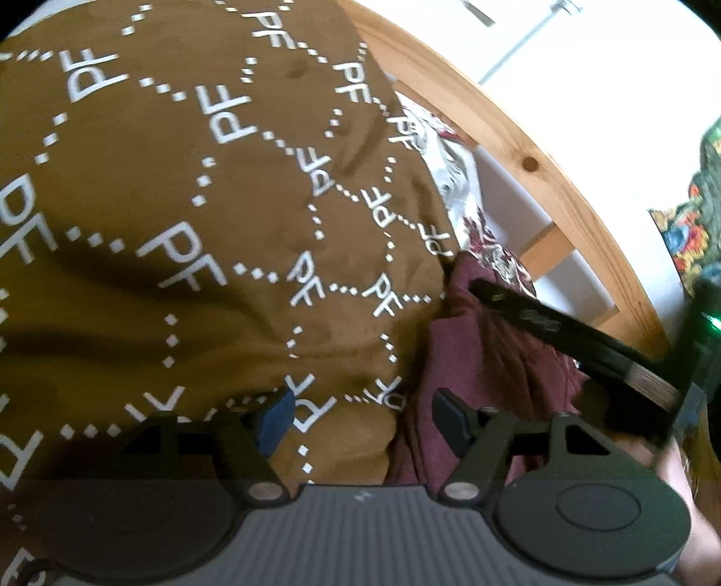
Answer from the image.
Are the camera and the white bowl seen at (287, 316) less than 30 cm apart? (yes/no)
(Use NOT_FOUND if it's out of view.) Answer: NOT_FOUND
Is the spot at pixel (607, 289) nearer to the camera than the spot at pixel (463, 179), or the other way round? Answer: spot at pixel (463, 179)
Roughly how far is the spot at pixel (246, 304) from the brown blanket seen at (203, 203) in the actual scene? Give it in cm. Leave out the unit. (Use NOT_FOUND if it's out of view.) Answer: 5
